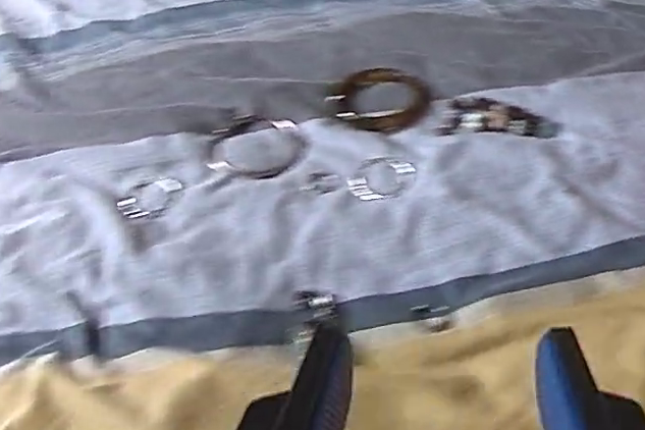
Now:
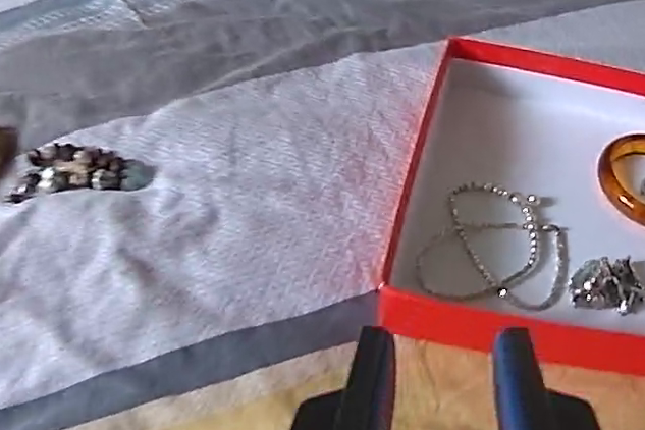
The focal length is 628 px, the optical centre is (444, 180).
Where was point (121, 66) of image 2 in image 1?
[503, 47]
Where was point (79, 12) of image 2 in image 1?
out of view
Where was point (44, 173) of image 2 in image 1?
[466, 117]
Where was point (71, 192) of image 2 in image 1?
[494, 133]
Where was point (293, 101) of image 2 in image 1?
out of view
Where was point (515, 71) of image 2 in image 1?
out of view
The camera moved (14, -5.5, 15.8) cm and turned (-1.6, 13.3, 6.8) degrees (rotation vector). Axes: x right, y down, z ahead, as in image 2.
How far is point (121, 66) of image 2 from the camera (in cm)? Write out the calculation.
In image 1: (503, 47)
Lens distortion: too large to triangulate
Estimated depth ≈ 41.0 cm
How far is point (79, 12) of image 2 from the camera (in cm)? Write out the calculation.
In image 1: out of view, so can't triangulate
Estimated depth ≈ 46.9 cm
